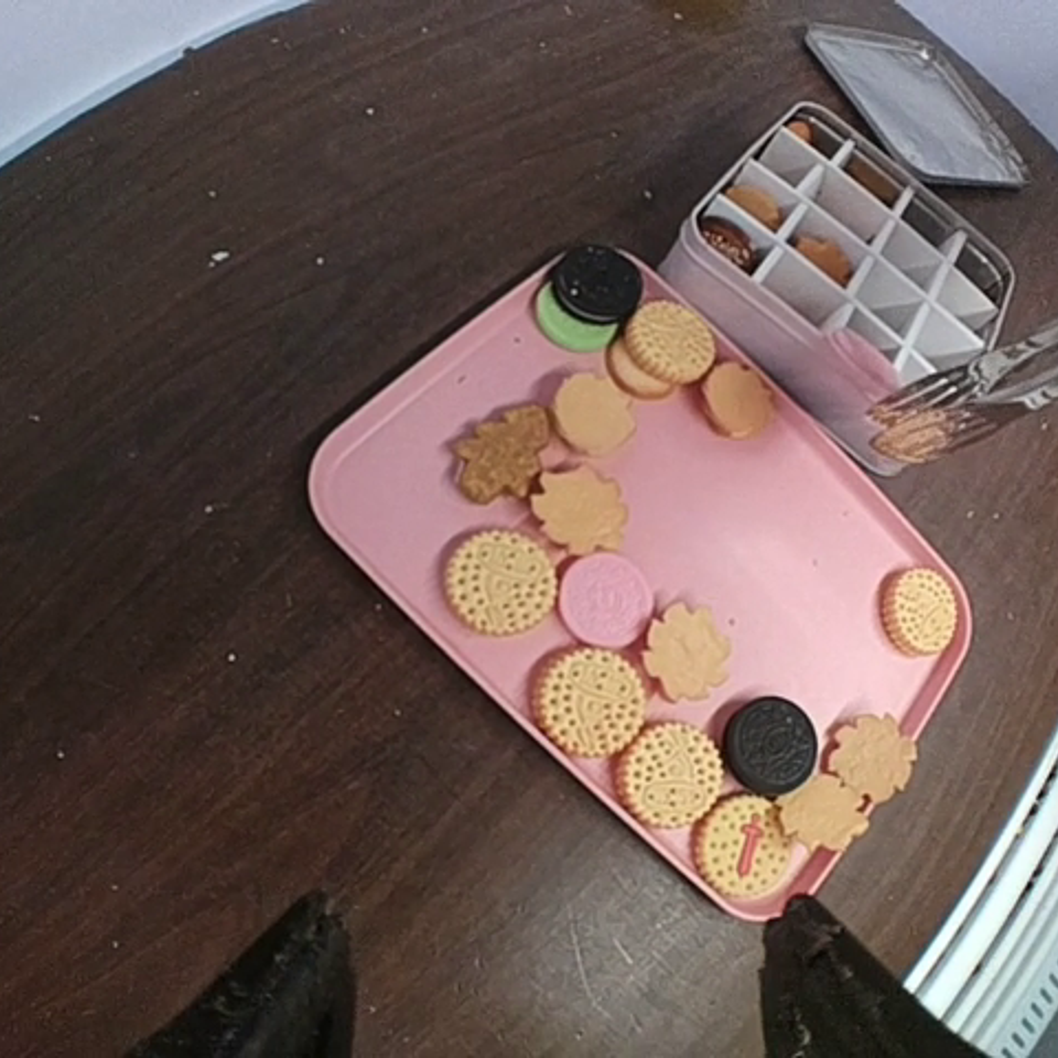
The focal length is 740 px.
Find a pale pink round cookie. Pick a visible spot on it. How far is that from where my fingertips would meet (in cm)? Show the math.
Where the fingertips would meet: pixel (558, 936), depth: about 9.3 cm
Pale pink round cookie: pixel (607, 596), depth: about 33.0 cm
Ahead = object depth - fingertip depth = 33.0 - 9.3 = 23.7 cm
Right of the fingertips: about 2.4 cm
Down from the fingertips: about -3.3 cm
Distance = sqrt(ahead^2 + right^2 + down^2) = sqrt(23.7^2 + 2.4^2 + (-3.3)^2) = 24.0 cm
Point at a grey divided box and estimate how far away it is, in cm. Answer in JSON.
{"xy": [924, 296], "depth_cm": 37.3}
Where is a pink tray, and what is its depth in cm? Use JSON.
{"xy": [768, 530], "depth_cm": 36.4}
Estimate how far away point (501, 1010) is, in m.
0.279
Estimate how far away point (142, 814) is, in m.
0.270
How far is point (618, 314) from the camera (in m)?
0.356
